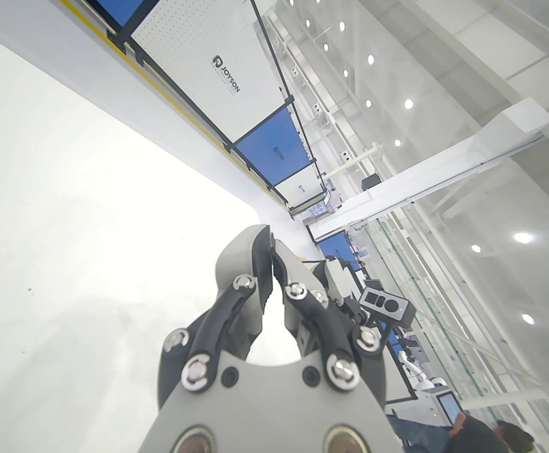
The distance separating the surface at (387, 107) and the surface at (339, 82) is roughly 73.8 inches.
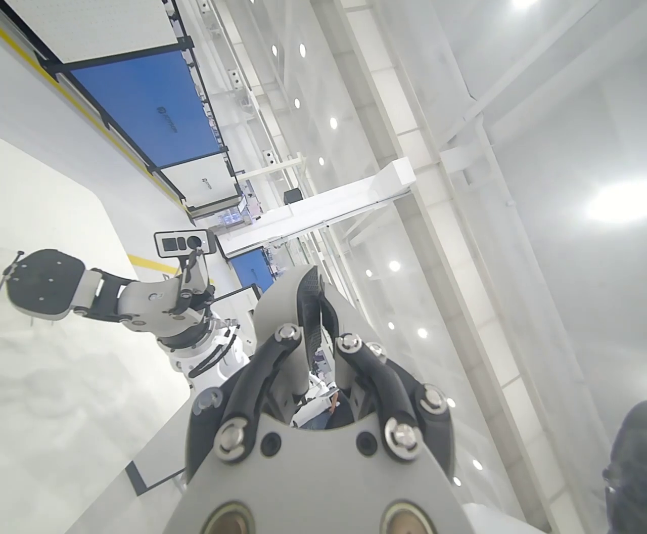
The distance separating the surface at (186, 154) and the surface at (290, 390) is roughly 126.7 inches.
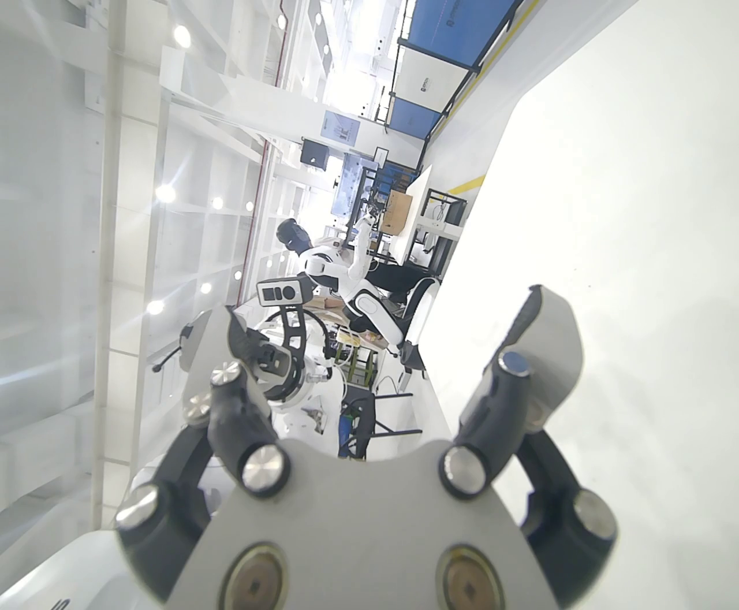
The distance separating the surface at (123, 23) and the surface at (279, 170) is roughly 113.8 inches.
